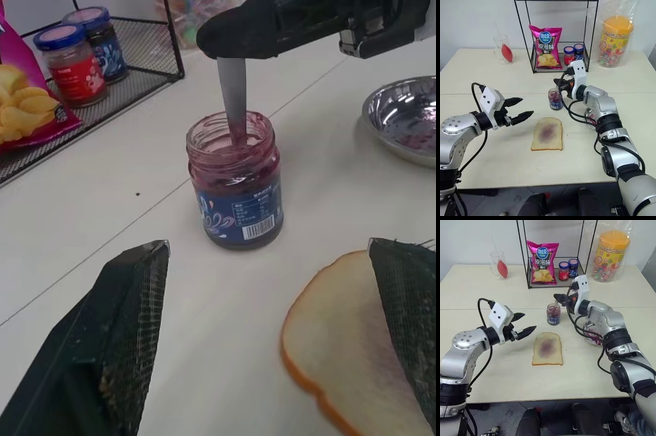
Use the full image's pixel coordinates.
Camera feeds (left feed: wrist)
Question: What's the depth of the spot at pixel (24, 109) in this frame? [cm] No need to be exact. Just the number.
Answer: 36

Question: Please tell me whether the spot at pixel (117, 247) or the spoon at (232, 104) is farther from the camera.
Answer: spot at pixel (117, 247)

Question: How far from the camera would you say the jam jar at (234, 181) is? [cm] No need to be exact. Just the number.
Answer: 20

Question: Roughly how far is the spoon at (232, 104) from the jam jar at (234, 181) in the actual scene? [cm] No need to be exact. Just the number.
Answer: 5

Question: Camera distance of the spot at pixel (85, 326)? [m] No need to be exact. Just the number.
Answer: 0.06

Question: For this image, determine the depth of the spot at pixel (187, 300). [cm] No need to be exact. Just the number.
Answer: 22

